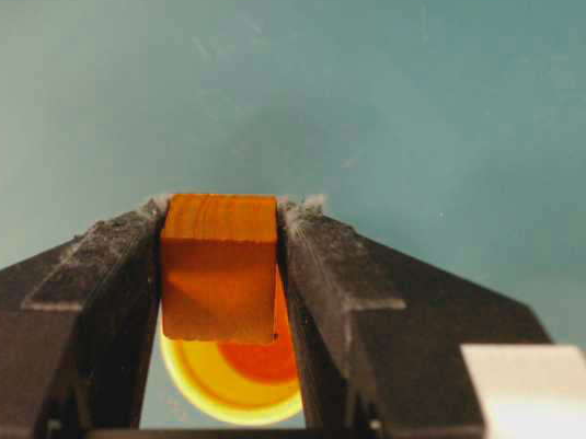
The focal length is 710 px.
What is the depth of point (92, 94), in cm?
30.8
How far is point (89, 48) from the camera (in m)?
0.312
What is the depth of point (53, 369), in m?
0.081
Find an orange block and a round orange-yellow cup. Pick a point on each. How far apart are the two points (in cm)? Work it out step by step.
Orange block: pixel (219, 264), depth ≈ 13.2 cm
Round orange-yellow cup: pixel (234, 388), depth ≈ 22.9 cm
Offset across the image ≈ 5.0 cm
Depth offset = 22.9 - 13.2 = 9.7 cm
Total distance = √(offset across the image² + depth offset²) = √(5.0² + 9.7²) = 10.9 cm
